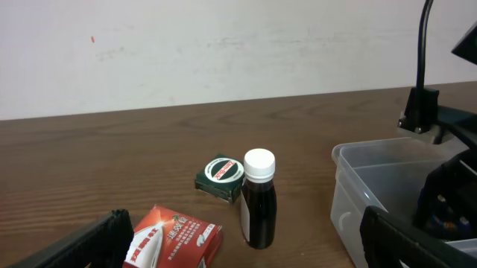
**Question:** Would you say the white cap at x=258, y=161 is narrower than 1 cm? Return a boolean.
**Answer:** false

**Question:** Express, in the camera's frame, the shift needed to bring the small green box at x=219, y=179 to the location of the white cap at x=258, y=161: left/right, up/down, forward/back. Report lengths in centimeters. Round it.
**Answer:** 5 right, 4 up, 11 back

**Question:** Is the bottle too wide to grasp if the fingers open to 9 cm? Return a boolean.
**Answer:** false

